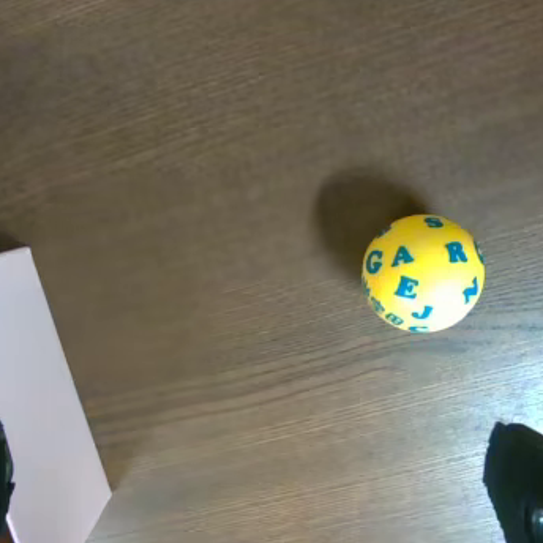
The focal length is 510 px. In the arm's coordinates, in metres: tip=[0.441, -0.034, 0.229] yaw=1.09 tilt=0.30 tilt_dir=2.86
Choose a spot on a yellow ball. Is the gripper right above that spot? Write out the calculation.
Yellow ball: pixel (422, 278)
Spot straight below the gripper: (278, 265)
Gap right in the image ~ 0.074 m
Gap up in the image ~ 0.004 m
Image right, in the arm's axes = (cos(yaw), sin(yaw)) = (cos(1.09), sin(1.09)) = (0.462, 0.887)
Image up, in the arm's axes = (-sin(yaw), cos(yaw)) = (-0.887, 0.462)
Move = gap right * image right + gap up * image up = 0.074 * (0.462, 0.887) + 0.004 * (-0.887, 0.462) = (0.031, 0.067) m
Goal = tip + move = (0.441, -0.034) + (0.031, 0.067) = (0.472, 0.033) m
Length of the move = sqrt(0.031**2 + 0.067**2) = 0.074 m
Lined up (within 0.02 m)? 0.074 >= 0.02, so no
